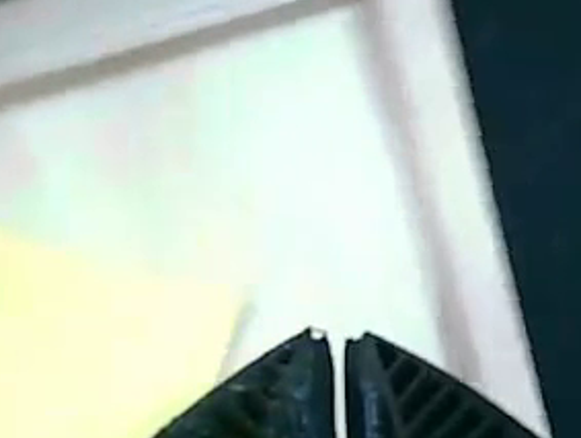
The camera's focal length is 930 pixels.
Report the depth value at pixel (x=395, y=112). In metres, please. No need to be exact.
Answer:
0.16 m
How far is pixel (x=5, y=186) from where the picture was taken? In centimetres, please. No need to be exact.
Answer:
14 cm
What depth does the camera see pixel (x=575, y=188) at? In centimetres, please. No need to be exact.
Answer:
18 cm
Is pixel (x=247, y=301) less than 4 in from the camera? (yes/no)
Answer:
no
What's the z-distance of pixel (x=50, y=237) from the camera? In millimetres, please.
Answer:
147 mm
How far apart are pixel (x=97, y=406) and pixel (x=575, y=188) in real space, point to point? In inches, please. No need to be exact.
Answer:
4 in
